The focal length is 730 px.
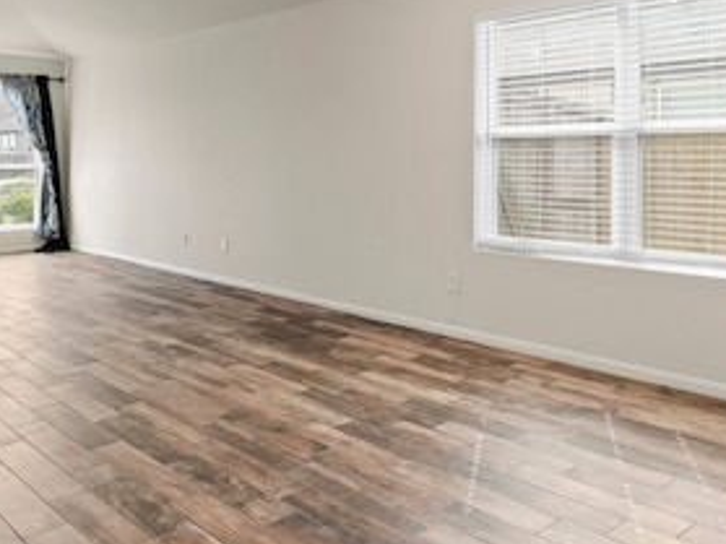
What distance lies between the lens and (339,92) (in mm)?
5350

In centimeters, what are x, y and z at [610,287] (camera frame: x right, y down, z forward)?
(130, 5, 410)

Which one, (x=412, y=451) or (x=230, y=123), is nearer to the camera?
(x=412, y=451)

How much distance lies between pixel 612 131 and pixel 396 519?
8.27ft

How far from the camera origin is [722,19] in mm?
3617

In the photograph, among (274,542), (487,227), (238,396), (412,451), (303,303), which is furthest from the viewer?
(303,303)

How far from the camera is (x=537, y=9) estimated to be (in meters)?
4.20

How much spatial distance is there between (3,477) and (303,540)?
117 cm

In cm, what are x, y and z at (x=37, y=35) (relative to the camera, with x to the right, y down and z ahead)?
(-371, -269, 777)

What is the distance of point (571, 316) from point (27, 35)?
6705 millimetres

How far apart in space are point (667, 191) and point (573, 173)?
522mm

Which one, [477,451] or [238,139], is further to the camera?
[238,139]

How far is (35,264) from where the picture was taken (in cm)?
762

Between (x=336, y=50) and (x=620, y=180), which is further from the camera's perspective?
(x=336, y=50)

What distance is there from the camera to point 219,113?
21.2ft

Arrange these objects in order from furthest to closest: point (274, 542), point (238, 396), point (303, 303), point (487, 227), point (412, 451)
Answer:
point (303, 303), point (487, 227), point (238, 396), point (412, 451), point (274, 542)

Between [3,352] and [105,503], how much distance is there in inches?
83.9

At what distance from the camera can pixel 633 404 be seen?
367 cm

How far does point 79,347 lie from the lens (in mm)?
4420

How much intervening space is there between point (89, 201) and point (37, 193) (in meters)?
0.80

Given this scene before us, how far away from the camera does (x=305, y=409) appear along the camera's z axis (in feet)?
11.4

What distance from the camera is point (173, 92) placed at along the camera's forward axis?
275 inches

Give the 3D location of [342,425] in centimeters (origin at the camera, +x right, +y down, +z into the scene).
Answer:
(-11, 64, 332)
